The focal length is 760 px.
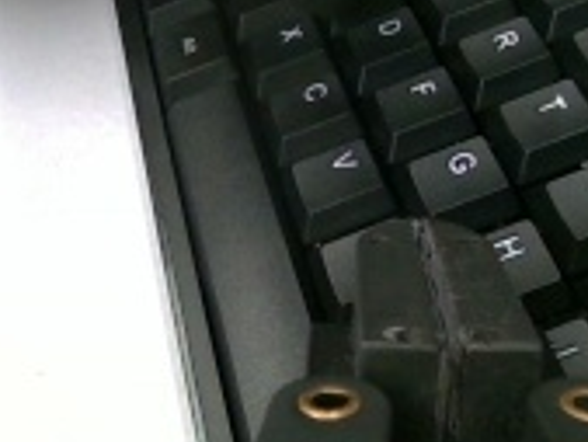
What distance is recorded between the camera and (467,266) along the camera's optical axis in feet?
0.271

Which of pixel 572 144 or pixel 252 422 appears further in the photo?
pixel 572 144

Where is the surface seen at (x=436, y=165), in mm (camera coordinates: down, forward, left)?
(-10, 131, -25)

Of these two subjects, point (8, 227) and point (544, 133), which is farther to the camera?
point (8, 227)

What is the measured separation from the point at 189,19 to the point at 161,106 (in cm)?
2.3

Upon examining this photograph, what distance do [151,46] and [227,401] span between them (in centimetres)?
9.1

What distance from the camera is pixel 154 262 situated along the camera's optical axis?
15.7 cm

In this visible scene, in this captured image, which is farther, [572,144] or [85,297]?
[85,297]

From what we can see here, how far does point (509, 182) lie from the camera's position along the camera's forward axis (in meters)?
0.132

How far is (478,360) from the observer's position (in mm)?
68

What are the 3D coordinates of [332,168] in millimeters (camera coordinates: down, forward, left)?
(-9, 138, -7)

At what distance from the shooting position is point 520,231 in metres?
0.120

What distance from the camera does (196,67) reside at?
0.163 m

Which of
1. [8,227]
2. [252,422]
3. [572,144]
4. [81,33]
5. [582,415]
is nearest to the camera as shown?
[582,415]

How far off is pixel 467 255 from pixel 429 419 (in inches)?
0.85

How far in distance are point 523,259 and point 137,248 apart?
0.267 ft

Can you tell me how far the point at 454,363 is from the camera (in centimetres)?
6.9

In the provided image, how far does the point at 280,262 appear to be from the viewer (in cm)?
13.1

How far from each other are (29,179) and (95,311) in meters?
0.043

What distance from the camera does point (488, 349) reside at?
0.224 feet

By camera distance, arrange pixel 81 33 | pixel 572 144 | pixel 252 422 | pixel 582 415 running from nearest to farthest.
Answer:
pixel 582 415 → pixel 252 422 → pixel 572 144 → pixel 81 33

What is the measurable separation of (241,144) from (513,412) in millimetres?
90

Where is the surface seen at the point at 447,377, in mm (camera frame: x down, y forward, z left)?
(15, 70, -14)
